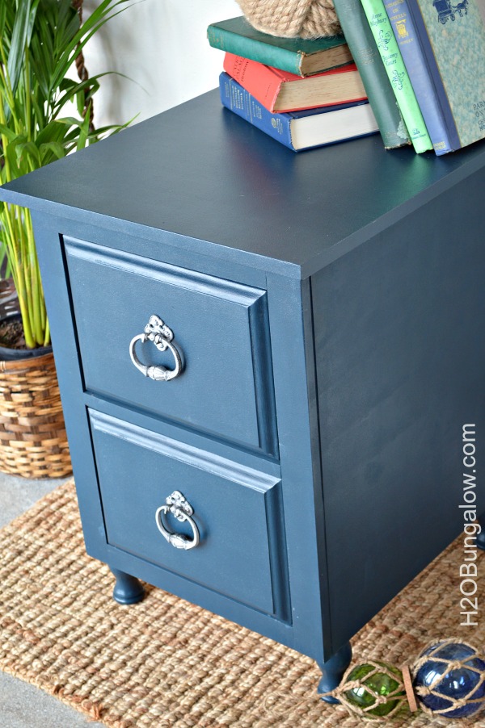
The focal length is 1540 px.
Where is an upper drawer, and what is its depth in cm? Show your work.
Position in the image: (198, 339)
Edge pixels: (67, 263), (274, 415)
Span in pixels = √((274 - 67)² + (415 - 263)²) = 257 px
Actual span ≈ 31.7 cm
Depth = focal length × actual span / span in pixels = 1540 × 31.7 / 257 = 190.0 cm
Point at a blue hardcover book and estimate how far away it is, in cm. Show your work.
Position in the image: (300, 121)
Edge pixels: (222, 103), (377, 131)
Span in pixels = √((377 - 222)² + (131 - 103)²) = 158 px
Actual span ≈ 20.3 cm
Depth = focal length × actual span / span in pixels = 1540 × 20.3 / 158 = 197.9 cm
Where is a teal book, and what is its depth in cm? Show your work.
Position in the image: (278, 48)
Edge pixels: (207, 34), (351, 61)
Span in pixels = √((351 - 207)² + (61 - 34)²) = 147 px
Actual span ≈ 18.5 cm
Depth = focal length × actual span / span in pixels = 1540 × 18.5 / 147 = 193.8 cm
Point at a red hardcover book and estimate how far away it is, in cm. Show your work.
Position in the image: (295, 85)
Edge pixels: (224, 69), (366, 95)
Span in pixels = √((366 - 224)² + (95 - 69)²) = 144 px
Actual span ≈ 18.3 cm
Depth = focal length × actual span / span in pixels = 1540 × 18.3 / 144 = 195.7 cm
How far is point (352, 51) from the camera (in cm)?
191.3
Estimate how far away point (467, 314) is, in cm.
207.9
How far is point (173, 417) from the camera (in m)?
1.982
